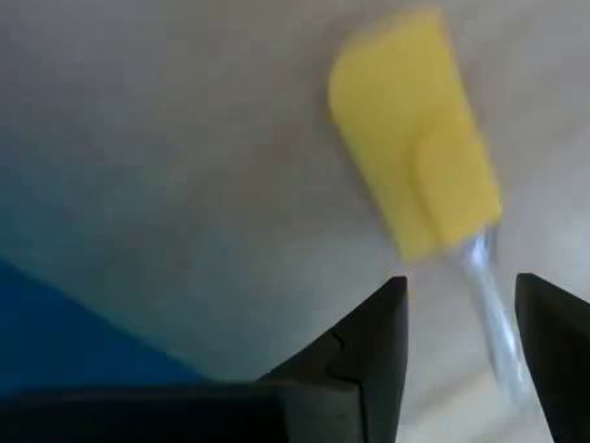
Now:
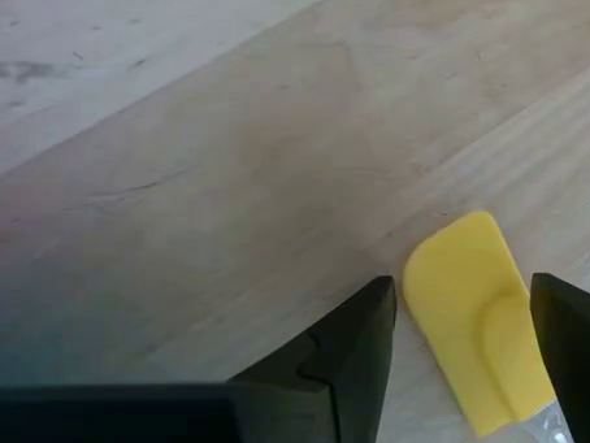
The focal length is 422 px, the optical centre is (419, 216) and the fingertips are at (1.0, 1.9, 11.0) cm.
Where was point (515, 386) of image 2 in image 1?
[443, 209]
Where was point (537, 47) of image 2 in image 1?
out of view
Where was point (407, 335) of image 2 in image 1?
[328, 141]
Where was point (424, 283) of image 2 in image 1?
[353, 100]
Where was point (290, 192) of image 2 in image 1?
out of view
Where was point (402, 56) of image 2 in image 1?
out of view
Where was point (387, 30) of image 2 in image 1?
out of view
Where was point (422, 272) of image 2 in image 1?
[351, 87]
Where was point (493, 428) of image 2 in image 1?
[419, 252]
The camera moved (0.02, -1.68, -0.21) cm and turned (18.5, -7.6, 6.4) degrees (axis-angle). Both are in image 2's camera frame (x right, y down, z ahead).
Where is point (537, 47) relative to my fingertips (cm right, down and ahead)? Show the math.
In image 1: out of view, so can't triangulate
Depth ≈ 10.5 cm
Right of the camera = (x - centre x) · depth / focal length = (537 - 419) · 10.5 / 422 = 2.9 cm
Down from the camera = (y - centre y) · depth / focal length = (47 - 216) · 10.5 / 422 = -4.2 cm
From the fingertips = (right, down, depth) - fingertips = (2.9, -4.2, 10.5) - (1.0, 1.9, 11.0) = (1.9, -6.1, -0.5) cm
Between the fingers? no
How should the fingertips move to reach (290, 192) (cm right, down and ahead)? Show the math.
In image 1: out of view, so can't triangulate
Depth ≈ 9.3 cm
Right of the camera = (x - centre x) · depth / focal length = (290 - 419) · 9.3 / 422 = -2.8 cm
Down from the camera = (y - centre y) · depth / focal length = (192 - 216) · 9.3 / 422 = -0.5 cm
From the fingertips = (right, down, depth) - fingertips = (-2.8, -0.5, 9.3) - (1.0, 1.9, 11.0) = (-3.8, -2.4, -1.7) cm
Between the fingers? no
